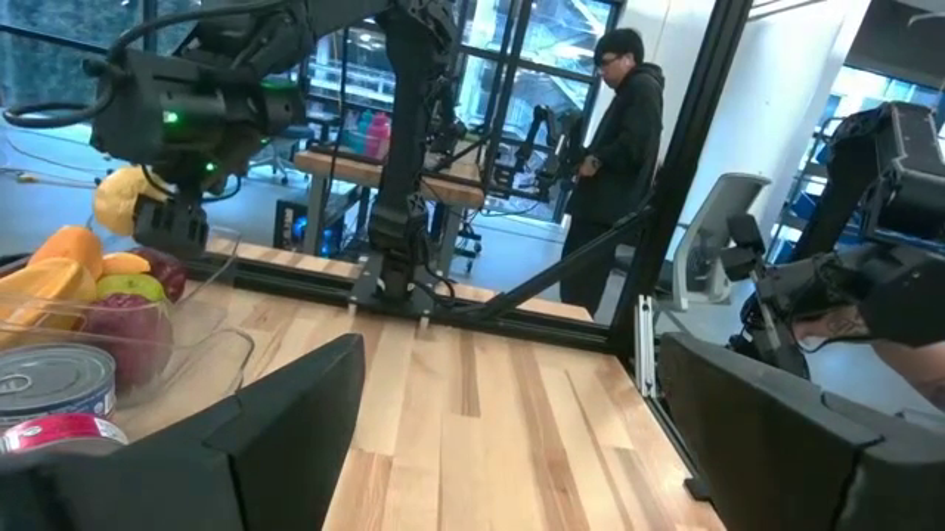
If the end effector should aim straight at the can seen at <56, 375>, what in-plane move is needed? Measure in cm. Left: 31.2 cm; down: 13.2 cm.
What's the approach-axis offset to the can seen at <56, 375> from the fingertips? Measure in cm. 19.6 cm.
